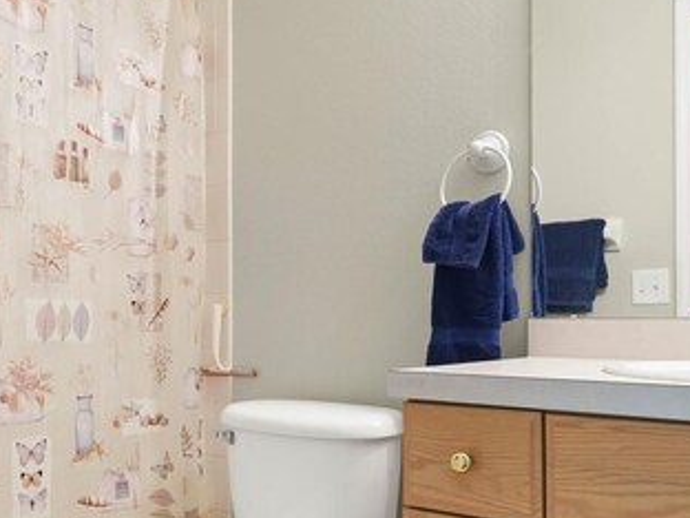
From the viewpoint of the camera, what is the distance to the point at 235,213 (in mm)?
2089

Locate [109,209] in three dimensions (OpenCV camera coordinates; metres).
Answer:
(-0.61, -0.12, 1.87)

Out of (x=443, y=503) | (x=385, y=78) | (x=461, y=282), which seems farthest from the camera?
(x=385, y=78)

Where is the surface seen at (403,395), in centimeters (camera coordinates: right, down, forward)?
(9, 21, 112)

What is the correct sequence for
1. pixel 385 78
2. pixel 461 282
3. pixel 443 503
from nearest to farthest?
pixel 443 503 → pixel 461 282 → pixel 385 78

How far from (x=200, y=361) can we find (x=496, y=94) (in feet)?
3.55

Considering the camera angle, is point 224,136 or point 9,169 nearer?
point 9,169

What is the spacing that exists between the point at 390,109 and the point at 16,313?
3.27 ft

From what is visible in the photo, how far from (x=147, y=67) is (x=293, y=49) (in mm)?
401

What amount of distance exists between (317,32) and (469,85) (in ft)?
1.56

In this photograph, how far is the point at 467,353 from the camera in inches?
58.3

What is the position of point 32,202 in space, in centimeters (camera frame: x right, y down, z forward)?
(-73, -13, 168)

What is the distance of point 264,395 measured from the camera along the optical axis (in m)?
1.98

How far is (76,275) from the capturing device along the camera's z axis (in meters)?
1.77

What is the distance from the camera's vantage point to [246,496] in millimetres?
1630

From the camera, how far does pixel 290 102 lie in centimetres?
199

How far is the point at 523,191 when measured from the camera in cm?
162

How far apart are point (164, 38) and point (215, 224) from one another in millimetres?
530

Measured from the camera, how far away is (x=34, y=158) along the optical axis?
1699mm

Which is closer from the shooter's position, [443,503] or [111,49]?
[443,503]

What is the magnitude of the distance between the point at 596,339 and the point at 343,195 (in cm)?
70

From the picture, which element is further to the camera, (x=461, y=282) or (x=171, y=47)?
(x=171, y=47)

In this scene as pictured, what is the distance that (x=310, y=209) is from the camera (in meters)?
1.93
